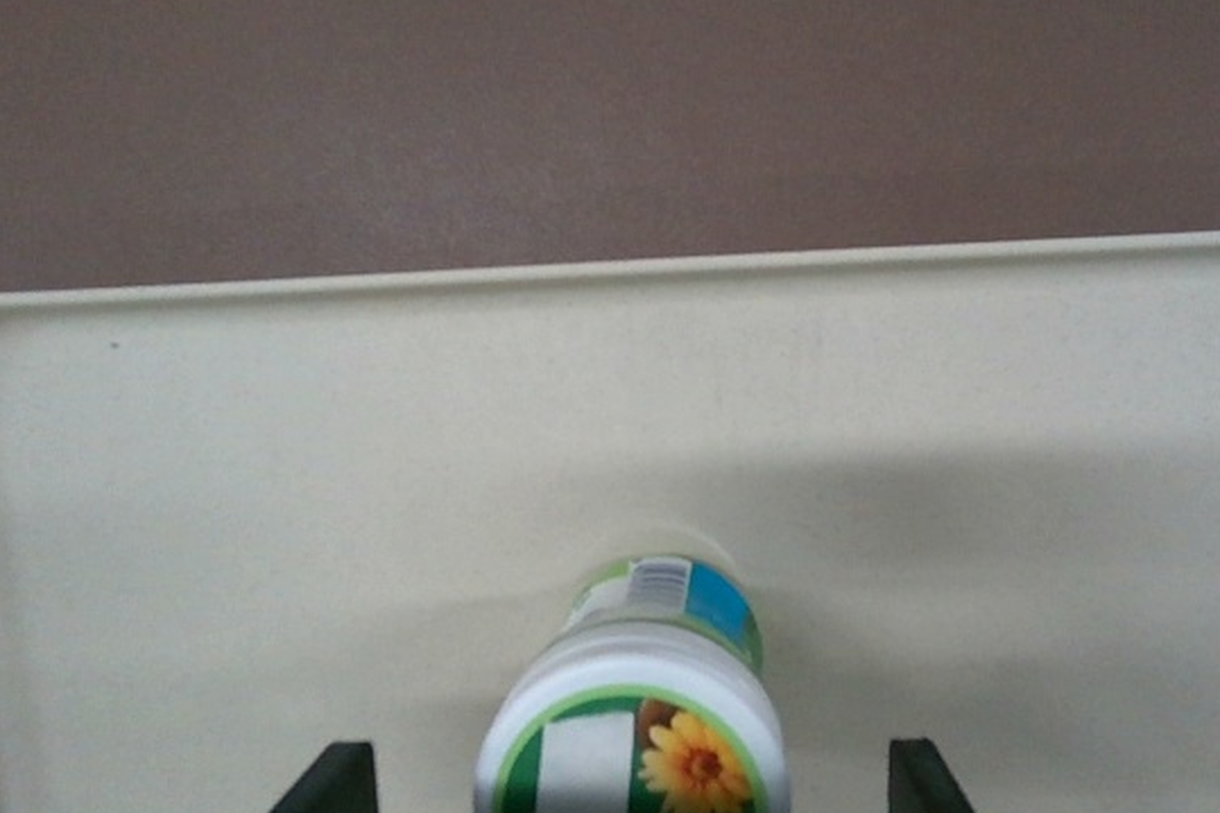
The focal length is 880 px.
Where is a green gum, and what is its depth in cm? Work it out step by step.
Location: (632, 802)
Edges: (473, 789), (781, 733)
Size in the image = √((781 - 473)² + (789 - 733)²) = 313 px
Actual size ≈ 5.3 cm
Distance from the camera = focal length × actual size / size in the image = 880 × 5.3 / 313 = 14.9 cm
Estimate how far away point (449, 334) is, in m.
0.222
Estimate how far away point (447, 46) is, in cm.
21.7
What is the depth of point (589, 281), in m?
0.220
